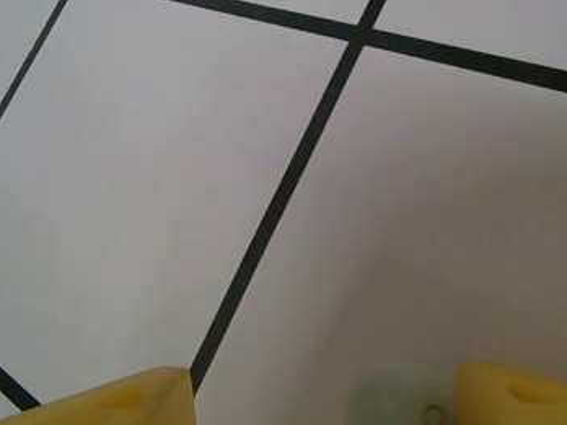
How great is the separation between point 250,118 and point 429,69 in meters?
0.040

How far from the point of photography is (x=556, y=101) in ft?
0.348

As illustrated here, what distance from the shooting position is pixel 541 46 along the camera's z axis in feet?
0.361

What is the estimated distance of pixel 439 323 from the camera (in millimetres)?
106

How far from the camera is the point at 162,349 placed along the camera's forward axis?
131mm

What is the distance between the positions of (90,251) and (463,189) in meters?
0.085

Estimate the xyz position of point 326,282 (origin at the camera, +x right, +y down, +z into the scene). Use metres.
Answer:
(0.008, 0.012, 0.118)

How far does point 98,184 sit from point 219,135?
34 mm

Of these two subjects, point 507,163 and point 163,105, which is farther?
point 163,105

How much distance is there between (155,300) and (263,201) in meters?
0.031

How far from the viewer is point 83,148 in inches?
6.32

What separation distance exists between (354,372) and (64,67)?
11.7 cm

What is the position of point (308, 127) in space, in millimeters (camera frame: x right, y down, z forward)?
(5, -17, 130)

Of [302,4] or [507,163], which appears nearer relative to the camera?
[507,163]

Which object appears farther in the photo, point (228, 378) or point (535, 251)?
point (228, 378)

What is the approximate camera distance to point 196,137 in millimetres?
144

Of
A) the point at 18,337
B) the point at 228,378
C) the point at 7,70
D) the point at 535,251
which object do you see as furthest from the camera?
the point at 7,70

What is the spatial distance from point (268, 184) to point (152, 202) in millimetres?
30

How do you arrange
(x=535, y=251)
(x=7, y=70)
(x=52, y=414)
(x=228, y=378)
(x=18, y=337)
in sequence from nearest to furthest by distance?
1. (x=52, y=414)
2. (x=535, y=251)
3. (x=228, y=378)
4. (x=18, y=337)
5. (x=7, y=70)

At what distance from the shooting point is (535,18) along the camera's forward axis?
112mm

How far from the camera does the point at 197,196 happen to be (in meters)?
0.138

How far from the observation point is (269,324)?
0.121m

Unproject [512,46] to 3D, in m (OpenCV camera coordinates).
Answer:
(0.042, -0.030, 0.113)
